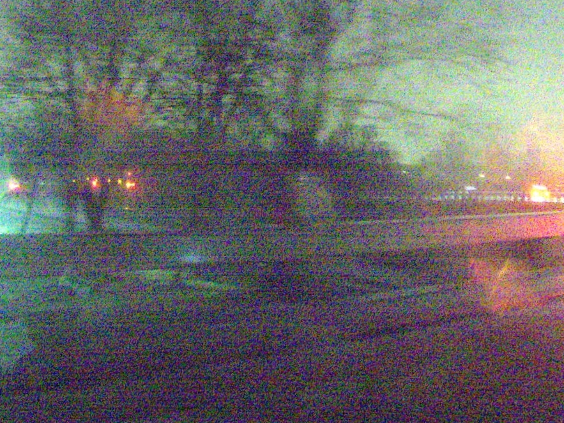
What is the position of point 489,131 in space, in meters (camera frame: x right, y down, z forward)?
(4.52, -1.72, 14.86)

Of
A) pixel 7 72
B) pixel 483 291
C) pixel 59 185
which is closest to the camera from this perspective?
pixel 483 291

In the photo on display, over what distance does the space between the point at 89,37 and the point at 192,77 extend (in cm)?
253

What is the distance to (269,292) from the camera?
11.9m

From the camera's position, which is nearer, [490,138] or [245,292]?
[245,292]

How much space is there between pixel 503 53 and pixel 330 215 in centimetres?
1204

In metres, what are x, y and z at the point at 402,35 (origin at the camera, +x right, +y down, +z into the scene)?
(2.04, -2.93, 11.25)

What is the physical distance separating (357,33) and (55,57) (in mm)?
12437

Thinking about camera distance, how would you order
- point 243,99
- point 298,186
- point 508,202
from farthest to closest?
point 298,186, point 243,99, point 508,202

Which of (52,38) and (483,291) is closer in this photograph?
(483,291)

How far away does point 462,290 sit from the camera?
4.34m

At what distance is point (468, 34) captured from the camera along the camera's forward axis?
1352 cm

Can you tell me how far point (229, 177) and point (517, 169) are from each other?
62273mm

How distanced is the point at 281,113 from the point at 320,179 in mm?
1757

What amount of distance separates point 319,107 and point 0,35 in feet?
33.6

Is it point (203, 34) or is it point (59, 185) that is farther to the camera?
point (59, 185)

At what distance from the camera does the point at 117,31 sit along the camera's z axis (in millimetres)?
12215

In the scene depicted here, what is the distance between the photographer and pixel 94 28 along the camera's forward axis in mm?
10723

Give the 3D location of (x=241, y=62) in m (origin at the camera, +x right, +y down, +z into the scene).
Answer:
(-0.85, -2.97, 12.97)

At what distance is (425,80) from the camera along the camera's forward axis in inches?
650

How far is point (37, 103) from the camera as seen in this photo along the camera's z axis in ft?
65.9

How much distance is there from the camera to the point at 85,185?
993 inches

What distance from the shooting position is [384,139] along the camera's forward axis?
17.1 m
